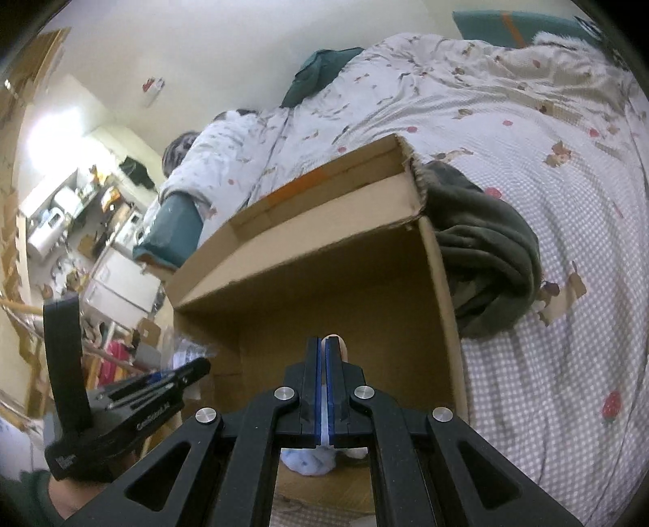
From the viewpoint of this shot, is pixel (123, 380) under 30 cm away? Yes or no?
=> Yes.
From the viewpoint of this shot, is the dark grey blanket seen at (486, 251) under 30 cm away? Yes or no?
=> Yes.
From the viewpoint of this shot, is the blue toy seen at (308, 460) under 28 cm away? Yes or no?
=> Yes.
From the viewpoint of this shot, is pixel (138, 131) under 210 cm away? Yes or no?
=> Yes.
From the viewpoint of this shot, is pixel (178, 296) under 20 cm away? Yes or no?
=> No.
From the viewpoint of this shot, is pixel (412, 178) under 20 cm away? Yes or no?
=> Yes.
